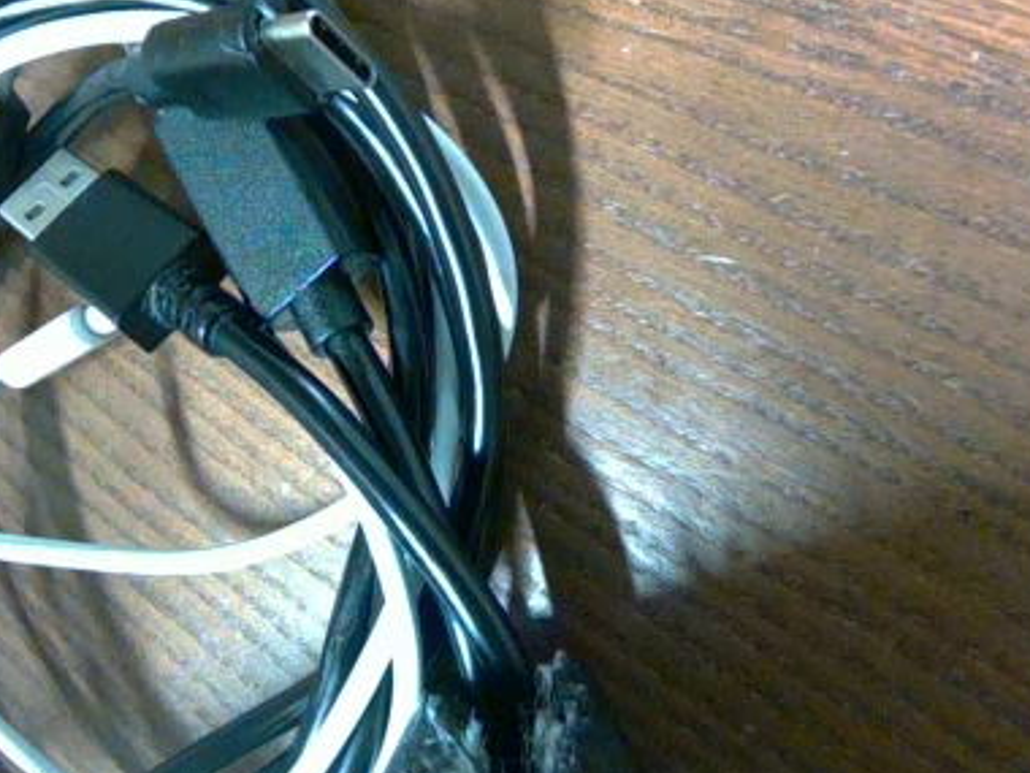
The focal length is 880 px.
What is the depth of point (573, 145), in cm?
9.6
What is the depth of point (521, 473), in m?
0.10
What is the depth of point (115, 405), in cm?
12.2
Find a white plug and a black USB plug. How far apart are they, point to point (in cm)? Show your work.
White plug: at (17, 370), depth ~ 12.3 cm
Black USB plug: at (107, 234), depth ~ 10.5 cm
Offset across the image ~ 2.5 cm
Depth offset = 12.3 - 10.5 = 1.8 cm
Straight-line distance = sqrt(offset across the image**2 + depth offset**2) = sqrt(2.5**2 + 1.8**2) = 3.1 cm
